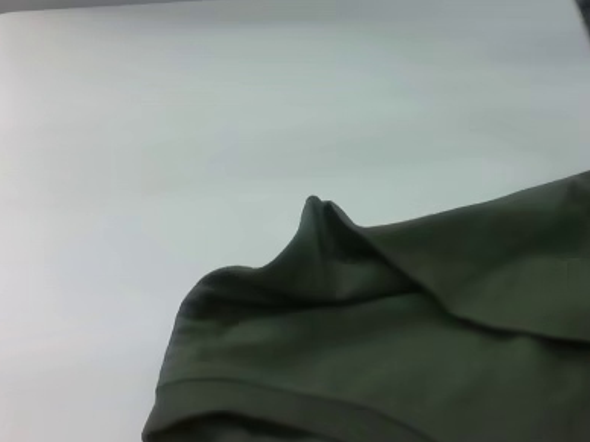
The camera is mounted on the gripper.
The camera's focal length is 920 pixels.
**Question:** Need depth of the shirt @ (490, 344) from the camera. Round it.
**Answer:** about 39 centimetres

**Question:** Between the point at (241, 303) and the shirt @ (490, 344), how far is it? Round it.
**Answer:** about 11 centimetres

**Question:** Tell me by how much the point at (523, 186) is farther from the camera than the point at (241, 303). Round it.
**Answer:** about 10 centimetres

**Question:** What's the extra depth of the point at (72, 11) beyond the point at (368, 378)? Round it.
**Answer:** about 43 centimetres

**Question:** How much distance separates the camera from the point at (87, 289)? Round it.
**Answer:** about 44 centimetres

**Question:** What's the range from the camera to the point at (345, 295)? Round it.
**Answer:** about 41 centimetres

